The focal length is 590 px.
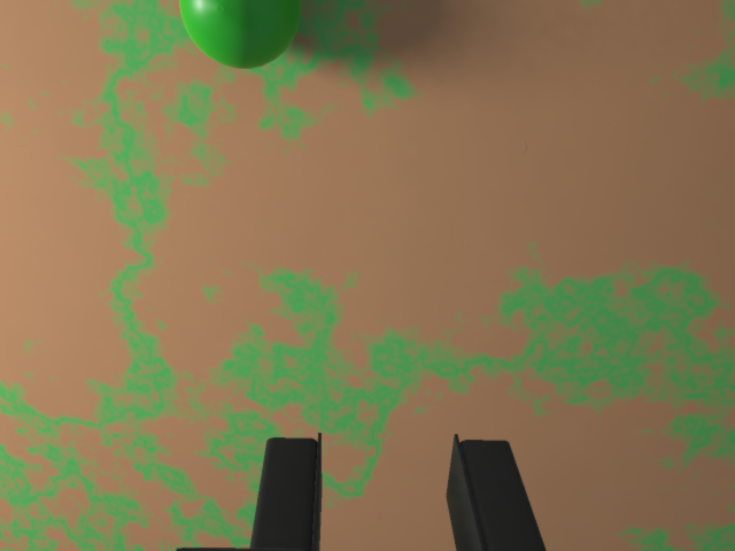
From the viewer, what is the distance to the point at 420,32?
8.28 inches

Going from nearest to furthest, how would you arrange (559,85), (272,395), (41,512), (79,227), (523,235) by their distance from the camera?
(559,85) → (523,235) → (79,227) → (272,395) → (41,512)

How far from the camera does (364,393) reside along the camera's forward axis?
0.286 m

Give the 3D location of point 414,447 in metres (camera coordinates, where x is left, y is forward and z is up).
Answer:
(-0.023, 0.297, -0.086)

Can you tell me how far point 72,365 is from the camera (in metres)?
0.303

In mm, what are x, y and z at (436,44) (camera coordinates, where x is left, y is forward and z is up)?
(-25, 211, 82)

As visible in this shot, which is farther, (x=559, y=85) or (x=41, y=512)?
(x=41, y=512)

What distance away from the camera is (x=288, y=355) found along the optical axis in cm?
28.2

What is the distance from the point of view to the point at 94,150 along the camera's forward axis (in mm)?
247

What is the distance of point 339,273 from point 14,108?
0.506ft

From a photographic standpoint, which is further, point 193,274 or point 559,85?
point 193,274

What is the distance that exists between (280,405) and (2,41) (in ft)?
0.659

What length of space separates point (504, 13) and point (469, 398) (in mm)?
166

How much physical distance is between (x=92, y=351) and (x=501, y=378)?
20.4 cm

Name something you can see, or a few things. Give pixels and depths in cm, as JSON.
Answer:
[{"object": "ball", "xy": [241, 29], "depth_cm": 18.1}]

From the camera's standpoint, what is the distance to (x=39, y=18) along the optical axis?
22.4 centimetres

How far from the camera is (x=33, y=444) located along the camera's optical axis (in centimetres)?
33.5

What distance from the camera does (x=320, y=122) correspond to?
22.9cm
